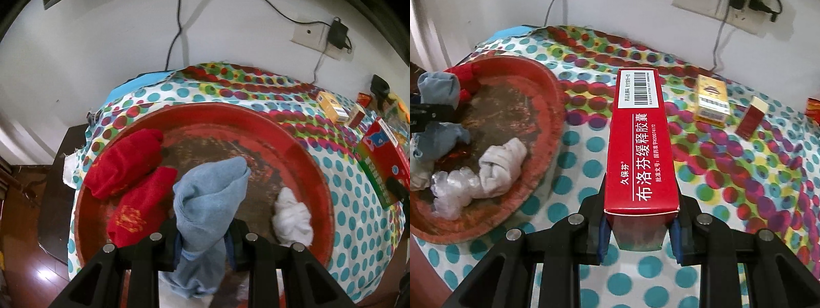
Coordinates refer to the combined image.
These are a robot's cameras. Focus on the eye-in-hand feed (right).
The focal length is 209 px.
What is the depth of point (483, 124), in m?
0.252
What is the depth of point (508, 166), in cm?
18.8
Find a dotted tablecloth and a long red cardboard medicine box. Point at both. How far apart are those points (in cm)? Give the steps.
Dotted tablecloth: pixel (640, 286), depth ≈ 15.8 cm
Long red cardboard medicine box: pixel (641, 147), depth ≈ 9.7 cm
Difference in the image plane ≈ 14.5 cm
Depth difference = 15.8 − 9.7 = 6.1 cm
Straight-line distance = √(difference in the image plane² + depth difference²) = √(14.5² + 6.1²) = 15.7 cm
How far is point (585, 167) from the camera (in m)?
0.238
